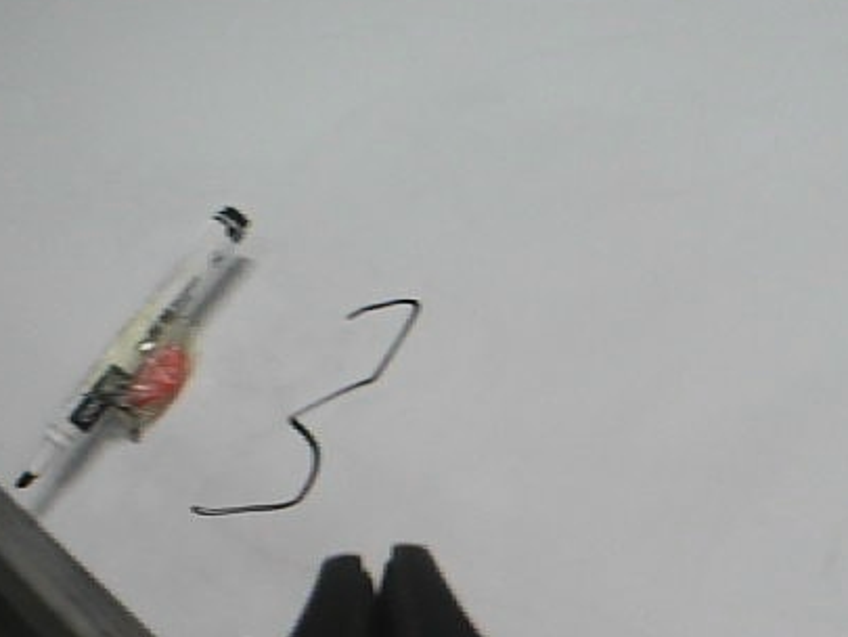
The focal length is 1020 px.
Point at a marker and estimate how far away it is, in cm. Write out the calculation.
Pixel: (143, 369)
Edge pixels: (114, 338), (181, 388)
Span in the image = √((181 − 114)² + (388 − 338)²) = 84 px
Physical span ≈ 3.3 cm
Distance from the camera = focal length × physical span / span in the image = 1020 × 3.3 / 84 = 40.1 cm
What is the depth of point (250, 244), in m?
0.447
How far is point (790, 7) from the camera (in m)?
0.372
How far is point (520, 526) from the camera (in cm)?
31.4
